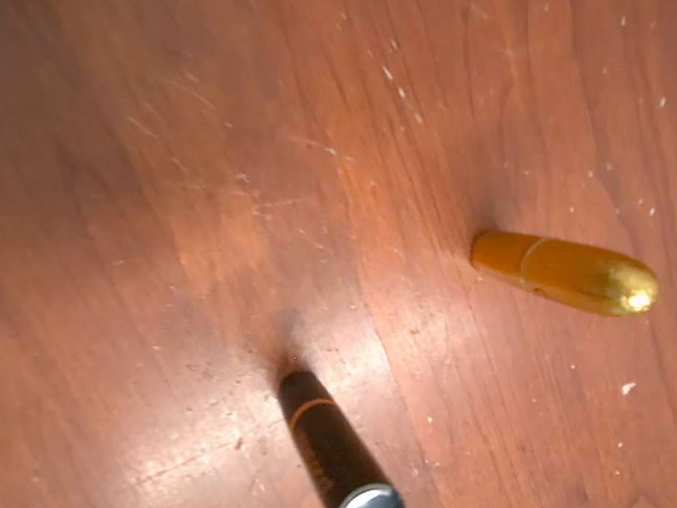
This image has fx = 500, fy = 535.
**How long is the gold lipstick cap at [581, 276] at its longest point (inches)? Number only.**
2.7

